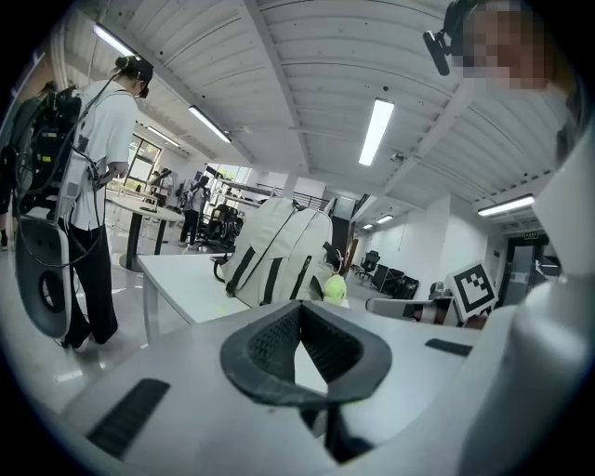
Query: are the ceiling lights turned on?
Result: yes, they're on
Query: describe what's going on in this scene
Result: it's a wide fisheye view of a bright, open workspace with a white ceiling, where a pale bag with dark straps sits on a white table in front of the gripper. a person in a white t-shirt and dark pants stands on the left wearing a headset and a rig of equipment on their back. there are more people, tables and chairs further back, and someone with a blurred face at the top right.
Query: what depth is the backpack seen at column 274, row 256 at
Round it. Use a full sentence.
Result: The backpack seen at column 274, row 256 sits 0.4 meters from the camera.
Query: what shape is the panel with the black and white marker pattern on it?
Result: it's a square, tilted a bit to one side.
